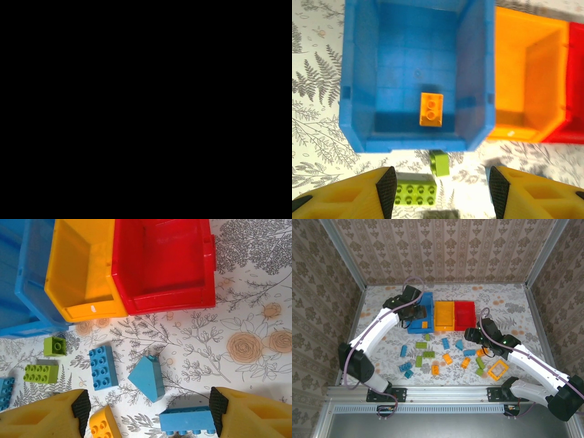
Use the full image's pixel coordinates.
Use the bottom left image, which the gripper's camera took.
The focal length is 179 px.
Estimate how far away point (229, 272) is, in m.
0.247
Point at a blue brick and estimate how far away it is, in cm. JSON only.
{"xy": [103, 367], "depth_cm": 27.0}
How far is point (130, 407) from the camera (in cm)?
26.1
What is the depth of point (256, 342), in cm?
21.7
